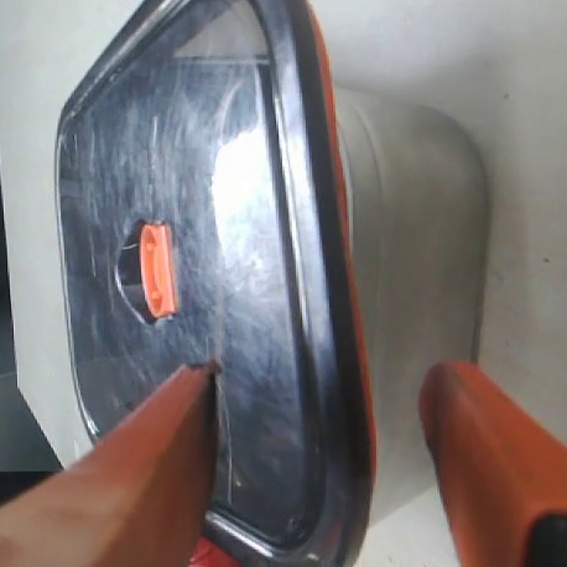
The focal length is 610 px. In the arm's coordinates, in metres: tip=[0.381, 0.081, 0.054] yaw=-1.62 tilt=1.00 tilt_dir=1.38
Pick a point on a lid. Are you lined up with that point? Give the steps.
Lid: at (199, 171)
Spot straight below the gripper: (341, 402)
Offset right in the image ≈ -0.057 m
Offset up in the image ≈ 0.040 m
Image right, in the arm's axes = (cos(yaw), sin(yaw)) = (cos(-1.62), sin(-1.62)) = (-0.049, -0.999)
Image up, in the arm's axes = (-sin(yaw), cos(yaw)) = (0.999, -0.049)
Move = offset right · image right + offset up · image up = -0.057 · (-0.049, -0.999) + 0.040 · (0.999, -0.049) = (0.043, 0.055) m
Target = tip + move = (0.381, 0.081) + (0.043, 0.055) = (0.424, 0.136) m
Length of the move = √(0.043² + 0.055²) = 0.070 m
Lined up (within 0.02 m)? 0.070 ≥ 0.02, so no
